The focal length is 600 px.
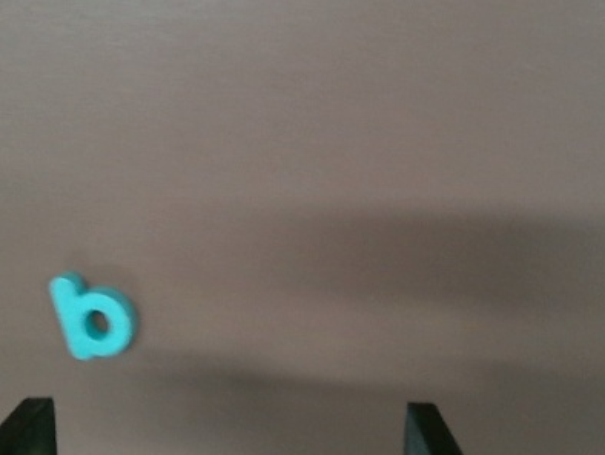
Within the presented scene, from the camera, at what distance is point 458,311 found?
0.214 meters

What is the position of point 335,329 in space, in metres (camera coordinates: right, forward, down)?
(0.012, 0.218, 0.037)

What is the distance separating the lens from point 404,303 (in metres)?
0.214

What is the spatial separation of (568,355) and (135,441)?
0.537ft

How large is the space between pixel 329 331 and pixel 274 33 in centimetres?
10.6

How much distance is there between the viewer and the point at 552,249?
0.684 ft

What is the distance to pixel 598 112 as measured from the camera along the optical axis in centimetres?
19.8

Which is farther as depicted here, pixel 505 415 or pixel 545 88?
pixel 505 415

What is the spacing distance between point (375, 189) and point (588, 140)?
72 millimetres

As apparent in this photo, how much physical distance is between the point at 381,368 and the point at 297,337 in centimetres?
3.3

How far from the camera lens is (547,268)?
0.689ft

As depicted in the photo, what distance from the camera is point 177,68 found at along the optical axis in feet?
0.653

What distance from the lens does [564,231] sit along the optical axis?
20.7 centimetres

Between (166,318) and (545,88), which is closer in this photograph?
(545,88)

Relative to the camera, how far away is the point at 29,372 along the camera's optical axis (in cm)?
22.6

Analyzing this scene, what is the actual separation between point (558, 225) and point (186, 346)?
139 millimetres

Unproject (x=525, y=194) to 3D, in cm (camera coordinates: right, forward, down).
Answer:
(7.6, 20.5, -1.1)

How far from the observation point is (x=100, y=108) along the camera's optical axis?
0.666 feet

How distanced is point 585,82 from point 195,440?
0.189 m

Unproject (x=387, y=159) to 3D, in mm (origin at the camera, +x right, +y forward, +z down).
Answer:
(29, 204, -23)
